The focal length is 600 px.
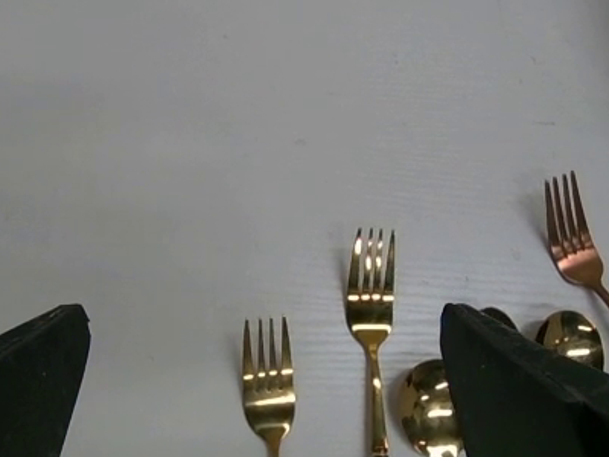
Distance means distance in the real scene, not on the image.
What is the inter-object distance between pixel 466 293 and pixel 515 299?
0.03 metres

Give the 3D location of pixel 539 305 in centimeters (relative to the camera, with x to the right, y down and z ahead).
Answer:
(12.4, 4.1, 31.7)

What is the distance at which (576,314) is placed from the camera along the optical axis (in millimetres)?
301

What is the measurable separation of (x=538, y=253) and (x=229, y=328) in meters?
0.17

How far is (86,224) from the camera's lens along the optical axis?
292 millimetres

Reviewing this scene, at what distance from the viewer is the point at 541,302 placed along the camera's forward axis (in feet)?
1.04

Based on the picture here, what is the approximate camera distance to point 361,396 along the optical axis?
285 millimetres

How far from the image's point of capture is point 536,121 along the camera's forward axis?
1.175 feet

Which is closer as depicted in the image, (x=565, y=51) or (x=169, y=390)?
(x=169, y=390)

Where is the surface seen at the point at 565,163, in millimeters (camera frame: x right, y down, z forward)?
(151, -37, 351)

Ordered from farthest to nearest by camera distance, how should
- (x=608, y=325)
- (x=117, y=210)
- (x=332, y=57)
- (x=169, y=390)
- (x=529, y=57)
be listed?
1. (x=529, y=57)
2. (x=332, y=57)
3. (x=608, y=325)
4. (x=117, y=210)
5. (x=169, y=390)

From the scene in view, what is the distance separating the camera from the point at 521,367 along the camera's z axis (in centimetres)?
9.9

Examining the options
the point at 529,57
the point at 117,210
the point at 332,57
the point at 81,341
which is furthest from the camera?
the point at 529,57

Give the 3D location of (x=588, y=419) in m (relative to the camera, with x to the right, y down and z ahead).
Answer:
(0.037, 0.025, 0.078)

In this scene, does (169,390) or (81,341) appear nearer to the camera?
(81,341)

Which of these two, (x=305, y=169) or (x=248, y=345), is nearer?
(x=248, y=345)

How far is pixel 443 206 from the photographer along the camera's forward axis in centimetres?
32.8

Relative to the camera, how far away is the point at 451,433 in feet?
0.90

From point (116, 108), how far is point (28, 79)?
5.0 cm

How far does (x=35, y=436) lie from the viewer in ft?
0.37

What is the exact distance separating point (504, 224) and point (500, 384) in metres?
0.24

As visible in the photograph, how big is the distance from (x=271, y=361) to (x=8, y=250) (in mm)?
138

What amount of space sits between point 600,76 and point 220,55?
235 mm
